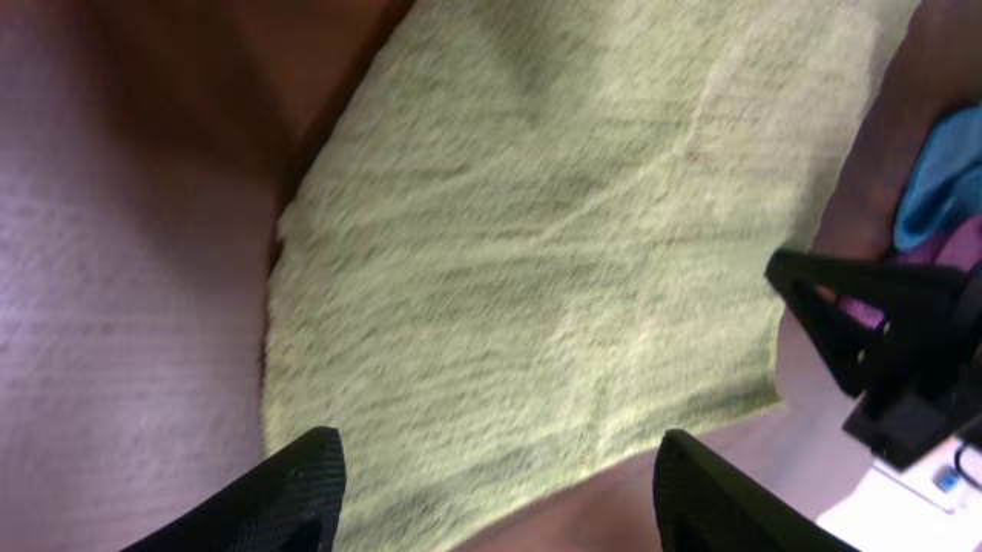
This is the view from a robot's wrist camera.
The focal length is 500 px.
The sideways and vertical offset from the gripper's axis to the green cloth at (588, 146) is 0.03 meters right and 0.04 meters up.
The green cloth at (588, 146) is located 0.11 meters from the end effector's fingertips.
